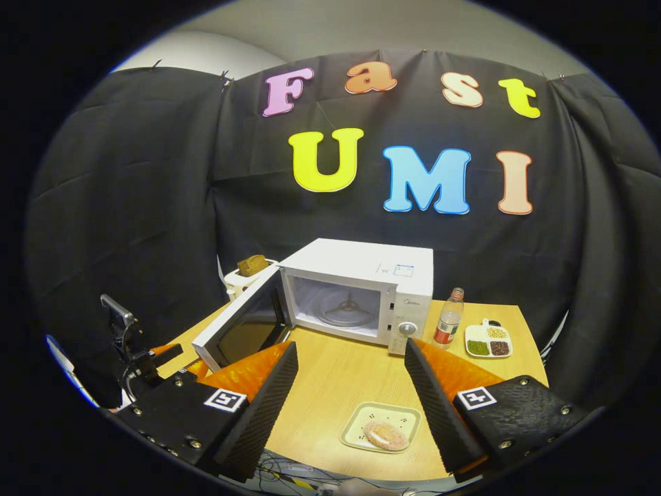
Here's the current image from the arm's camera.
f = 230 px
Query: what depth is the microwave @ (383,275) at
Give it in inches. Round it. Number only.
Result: 20
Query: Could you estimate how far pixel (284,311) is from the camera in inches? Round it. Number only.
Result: 24
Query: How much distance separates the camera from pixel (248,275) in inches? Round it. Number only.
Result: 28
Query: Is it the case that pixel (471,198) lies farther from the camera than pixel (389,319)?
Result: yes
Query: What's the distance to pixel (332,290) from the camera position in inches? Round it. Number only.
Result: 26
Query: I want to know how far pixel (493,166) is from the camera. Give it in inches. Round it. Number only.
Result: 25
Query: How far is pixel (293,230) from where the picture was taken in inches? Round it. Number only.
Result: 40
